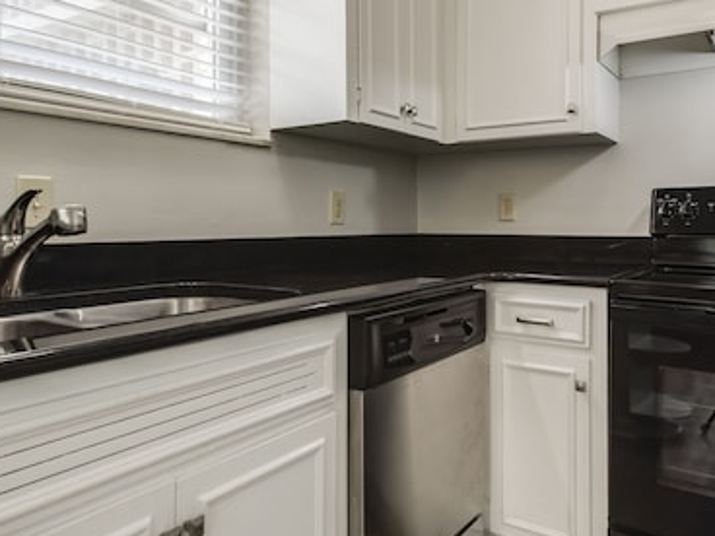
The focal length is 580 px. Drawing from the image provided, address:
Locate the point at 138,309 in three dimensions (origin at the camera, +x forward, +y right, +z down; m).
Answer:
(1.50, -0.53, 0.10)

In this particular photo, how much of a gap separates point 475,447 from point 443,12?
1.62m

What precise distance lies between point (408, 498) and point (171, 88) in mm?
1330

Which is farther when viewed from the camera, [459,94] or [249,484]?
[459,94]

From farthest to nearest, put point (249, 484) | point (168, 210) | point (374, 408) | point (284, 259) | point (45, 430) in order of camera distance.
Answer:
point (284, 259) > point (168, 210) > point (374, 408) > point (249, 484) > point (45, 430)

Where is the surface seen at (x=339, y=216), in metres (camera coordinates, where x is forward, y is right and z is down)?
(2.24, -0.07, -0.20)

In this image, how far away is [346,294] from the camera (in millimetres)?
1363

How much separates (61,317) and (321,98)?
0.95 meters

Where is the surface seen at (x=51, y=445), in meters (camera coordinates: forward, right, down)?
(0.84, -0.41, 0.24)

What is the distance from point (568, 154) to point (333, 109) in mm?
1040

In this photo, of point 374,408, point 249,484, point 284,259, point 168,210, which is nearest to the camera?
point 249,484

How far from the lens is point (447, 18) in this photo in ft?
7.30

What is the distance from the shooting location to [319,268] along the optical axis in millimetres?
2064

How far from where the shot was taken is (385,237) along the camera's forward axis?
249cm

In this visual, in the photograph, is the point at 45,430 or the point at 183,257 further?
the point at 183,257

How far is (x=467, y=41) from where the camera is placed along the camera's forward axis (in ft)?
7.20

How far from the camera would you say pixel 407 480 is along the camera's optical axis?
1.49 meters

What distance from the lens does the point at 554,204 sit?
7.58 feet

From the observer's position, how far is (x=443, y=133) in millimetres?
2266

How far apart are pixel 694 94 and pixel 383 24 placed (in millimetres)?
1156

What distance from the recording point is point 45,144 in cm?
142

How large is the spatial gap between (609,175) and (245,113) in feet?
4.54

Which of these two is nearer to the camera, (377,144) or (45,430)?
(45,430)
